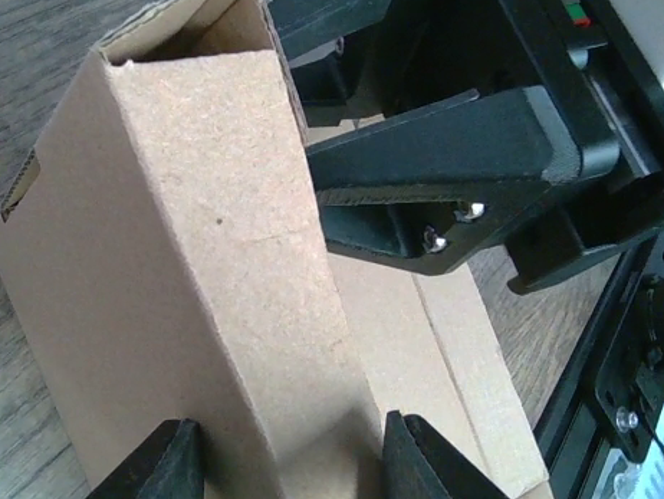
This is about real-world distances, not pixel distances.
spatial distance the spot at column 293, row 363 to the spot at column 394, row 259: 75 mm
larger camera distance the spot at column 293, row 363 or the spot at column 584, row 16: the spot at column 584, row 16
closer one (the spot at column 581, row 12, the spot at column 426, row 101): the spot at column 581, row 12
the spot at column 82, row 342 depth (from camera): 125 mm
